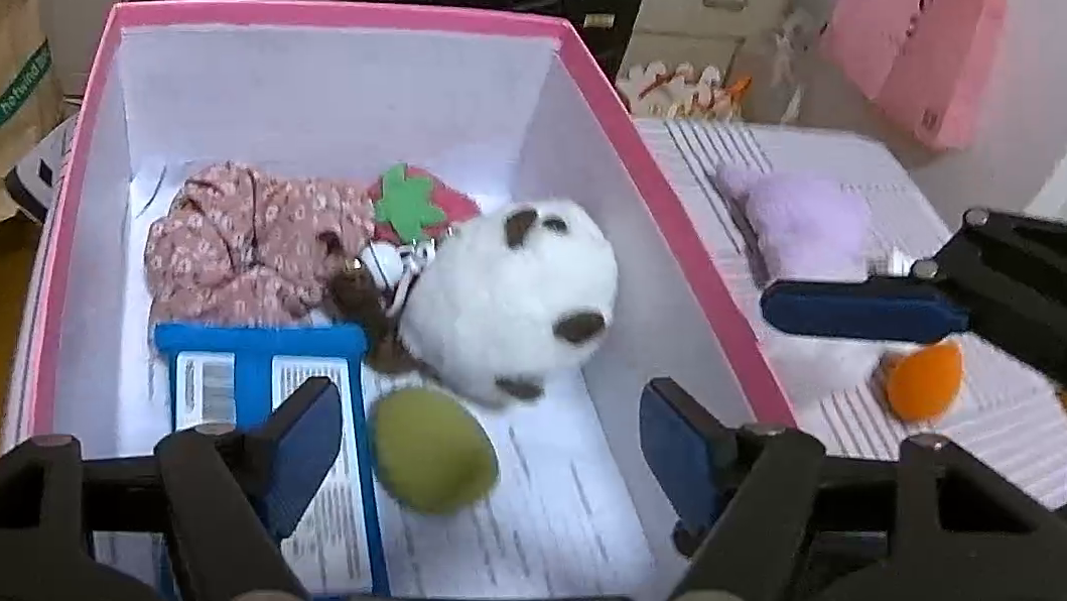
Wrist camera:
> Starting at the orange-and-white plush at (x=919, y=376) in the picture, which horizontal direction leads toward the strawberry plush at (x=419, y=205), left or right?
left
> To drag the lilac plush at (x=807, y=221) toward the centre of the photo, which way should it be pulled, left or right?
left
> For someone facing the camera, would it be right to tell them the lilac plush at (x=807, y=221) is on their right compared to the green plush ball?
no
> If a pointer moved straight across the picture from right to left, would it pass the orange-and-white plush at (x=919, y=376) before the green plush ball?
yes
